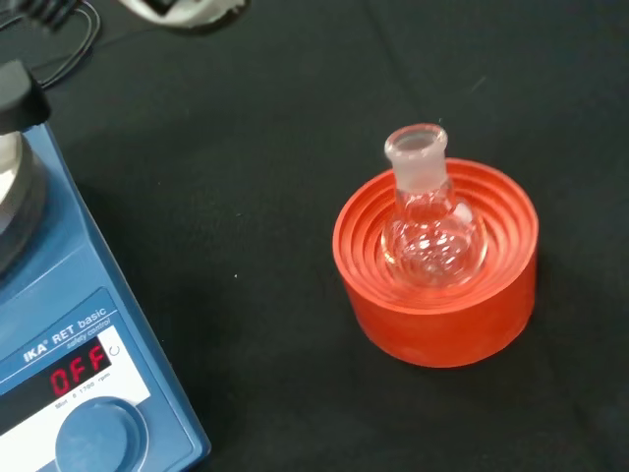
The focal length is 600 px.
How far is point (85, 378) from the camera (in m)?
0.278
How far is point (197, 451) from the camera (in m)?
0.266
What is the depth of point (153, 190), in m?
0.414
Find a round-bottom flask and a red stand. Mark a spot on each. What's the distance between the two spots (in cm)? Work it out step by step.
Round-bottom flask: pixel (431, 228), depth ≈ 27.7 cm
Red stand: pixel (437, 294), depth ≈ 28.1 cm
Offset across the image ≈ 3.1 cm
Depth offset = 28.1 − 27.7 = 0.4 cm
Straight-line distance = √(offset across the image² + depth offset²) = √(3.1² + 0.4²) = 3.1 cm
